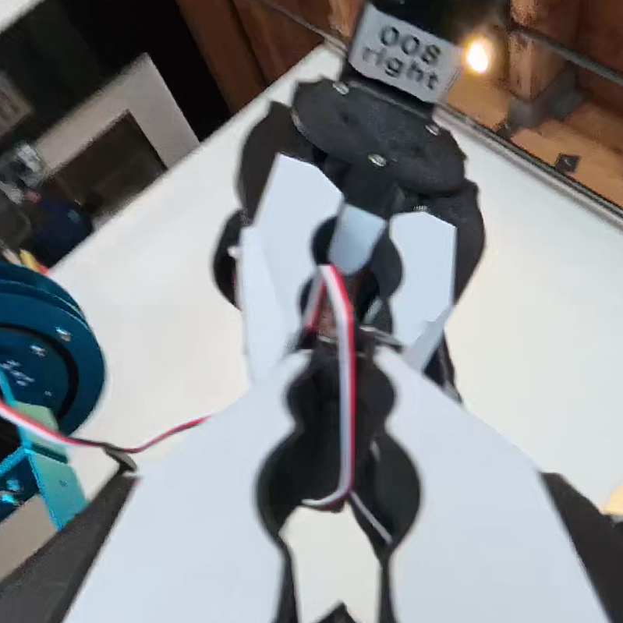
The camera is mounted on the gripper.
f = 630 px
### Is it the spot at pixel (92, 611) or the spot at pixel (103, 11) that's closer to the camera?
The spot at pixel (92, 611).

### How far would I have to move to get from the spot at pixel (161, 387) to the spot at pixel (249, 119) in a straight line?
1.71 meters.

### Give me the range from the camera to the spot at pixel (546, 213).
2.91 meters.

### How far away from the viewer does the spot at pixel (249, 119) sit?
3.84 meters.

